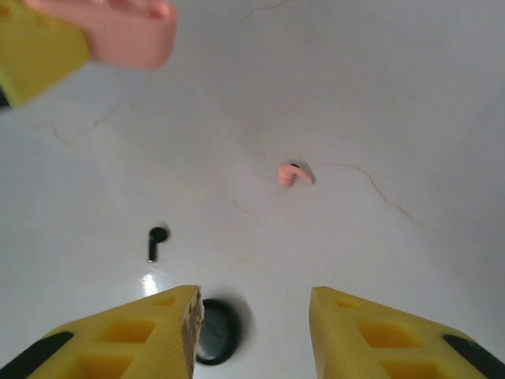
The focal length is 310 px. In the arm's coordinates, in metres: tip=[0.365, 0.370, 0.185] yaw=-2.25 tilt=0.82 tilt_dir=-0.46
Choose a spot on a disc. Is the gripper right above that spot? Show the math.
Disc: at (217, 332)
Where the gripper would land: (300, 298)
Error right in the picture ≈ -0.062 m
Error up in the picture ≈ -0.025 m
Picture right, in the arm's axes = (cos(yaw), sin(yaw)) = (cos(-2.25), sin(-2.25)) = (-0.628, -0.778)
Picture up, in the arm's axes = (-sin(yaw), cos(yaw)) = (0.778, -0.628)
Move = error right · picture right + error up · picture up = -0.062 · (-0.628, -0.778) + (-0.025) · (0.778, -0.628) = (0.019, 0.064) m
Goal = tip + move = (0.365, 0.370) + (0.019, 0.064) = (0.384, 0.434) m
Length of the move = √(0.019² + 0.064²) = 0.067 m
Lined up (within 0.02 m)? 0.067 ≥ 0.02, so no
